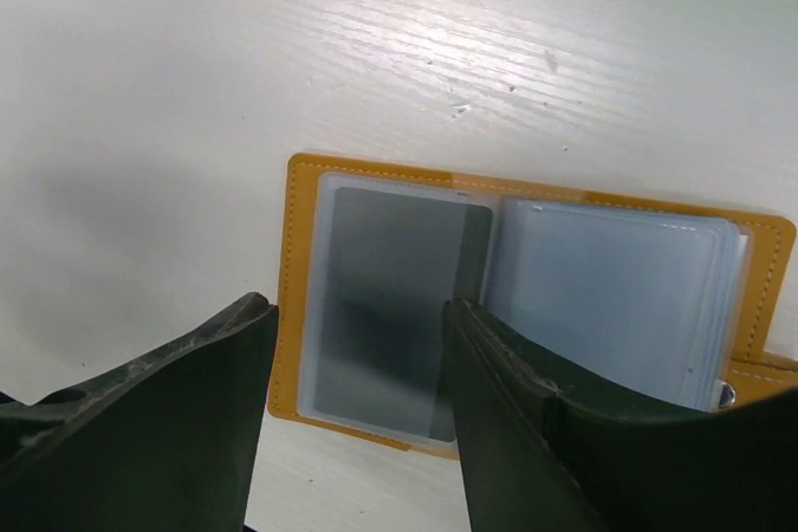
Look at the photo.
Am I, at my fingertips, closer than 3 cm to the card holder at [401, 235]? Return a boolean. false
